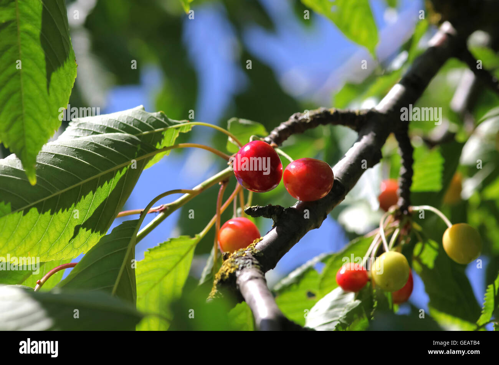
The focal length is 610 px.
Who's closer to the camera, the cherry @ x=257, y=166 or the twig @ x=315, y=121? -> The cherry is nearer.
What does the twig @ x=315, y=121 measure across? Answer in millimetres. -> roughly 7 mm
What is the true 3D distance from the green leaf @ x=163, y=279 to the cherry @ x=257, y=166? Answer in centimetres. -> Estimated: 7.1 cm.
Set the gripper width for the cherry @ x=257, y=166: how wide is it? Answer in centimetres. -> 1.8 cm or so.
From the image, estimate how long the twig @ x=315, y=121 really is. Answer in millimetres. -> 44 mm, roughly.
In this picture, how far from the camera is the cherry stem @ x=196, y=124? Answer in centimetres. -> That's 24.9 cm.
